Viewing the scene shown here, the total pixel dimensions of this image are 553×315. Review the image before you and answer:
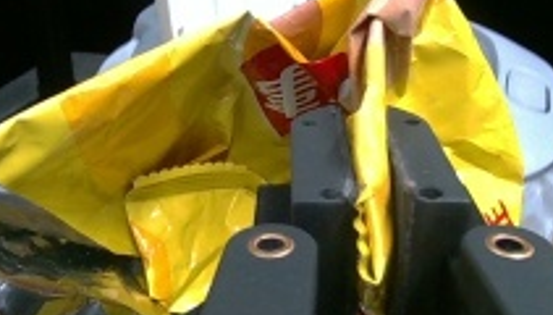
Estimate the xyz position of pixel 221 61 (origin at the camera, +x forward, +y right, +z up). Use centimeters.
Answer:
(12.4, -1.2, 2.1)

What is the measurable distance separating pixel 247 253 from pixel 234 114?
0.069 m

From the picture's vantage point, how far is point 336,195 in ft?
0.264

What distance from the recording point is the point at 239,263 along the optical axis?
0.228ft

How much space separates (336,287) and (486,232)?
22 millimetres

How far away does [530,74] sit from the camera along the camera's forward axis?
0.284 meters

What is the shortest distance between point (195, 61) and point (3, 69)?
1.802 metres

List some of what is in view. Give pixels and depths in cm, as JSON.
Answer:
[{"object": "bag", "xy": [182, 143], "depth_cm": 13.4}]

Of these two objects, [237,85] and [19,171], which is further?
[237,85]

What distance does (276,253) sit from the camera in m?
0.072

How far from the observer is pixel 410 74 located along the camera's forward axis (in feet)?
0.401

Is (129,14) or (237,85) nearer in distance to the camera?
(237,85)

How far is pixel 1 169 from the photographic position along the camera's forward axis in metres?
0.102

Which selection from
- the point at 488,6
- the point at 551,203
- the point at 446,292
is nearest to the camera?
the point at 446,292

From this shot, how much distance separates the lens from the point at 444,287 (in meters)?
0.080

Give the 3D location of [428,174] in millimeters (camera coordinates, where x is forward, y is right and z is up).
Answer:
(82, 22, -2)

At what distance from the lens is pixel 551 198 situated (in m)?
0.242

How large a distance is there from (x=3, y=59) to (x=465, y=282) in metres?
1.857
